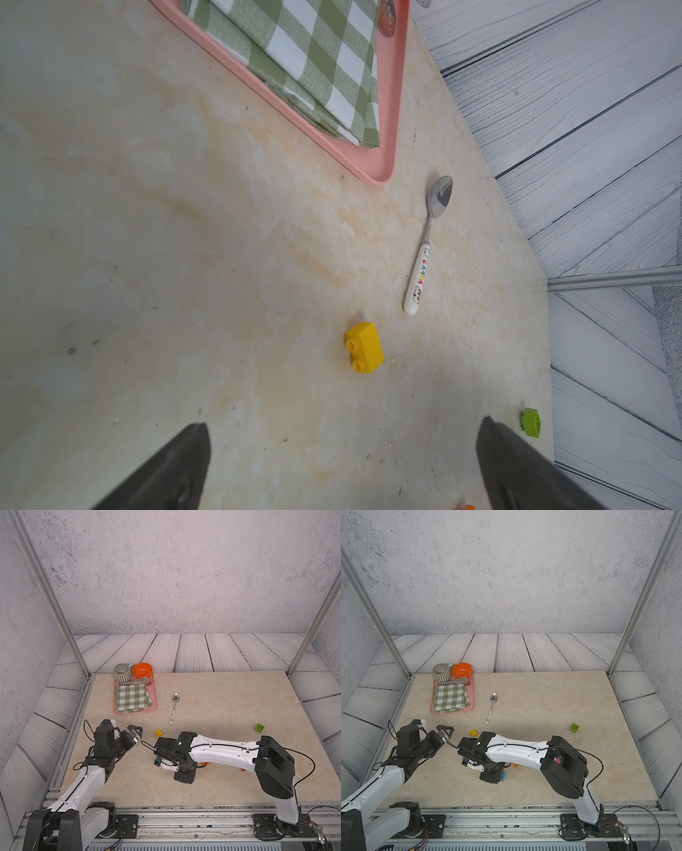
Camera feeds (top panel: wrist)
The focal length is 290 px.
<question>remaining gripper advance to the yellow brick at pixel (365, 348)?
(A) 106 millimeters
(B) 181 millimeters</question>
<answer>A</answer>
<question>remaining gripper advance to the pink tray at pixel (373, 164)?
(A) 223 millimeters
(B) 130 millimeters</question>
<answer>A</answer>
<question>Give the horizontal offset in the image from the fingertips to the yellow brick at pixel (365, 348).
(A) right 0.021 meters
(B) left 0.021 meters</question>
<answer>A</answer>
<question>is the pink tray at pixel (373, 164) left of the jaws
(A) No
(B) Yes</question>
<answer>A</answer>
